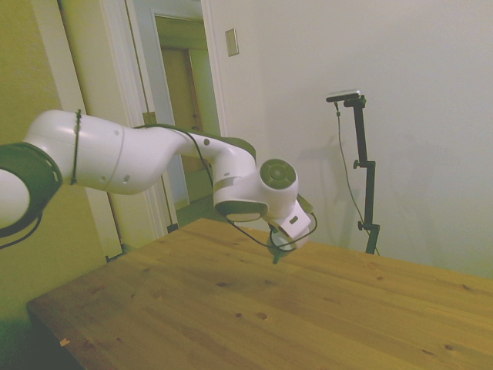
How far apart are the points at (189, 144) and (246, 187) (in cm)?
13.7
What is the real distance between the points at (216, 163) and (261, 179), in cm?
12.7
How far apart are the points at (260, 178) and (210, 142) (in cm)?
12.9
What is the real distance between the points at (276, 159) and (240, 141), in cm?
10.3
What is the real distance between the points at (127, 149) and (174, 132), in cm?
11.7
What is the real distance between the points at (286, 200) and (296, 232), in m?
0.120
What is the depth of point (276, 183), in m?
0.567
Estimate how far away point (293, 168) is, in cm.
59.2
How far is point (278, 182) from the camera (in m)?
0.568
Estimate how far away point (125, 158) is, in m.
0.447
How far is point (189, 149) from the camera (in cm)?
59.4
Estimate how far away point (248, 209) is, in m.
0.598
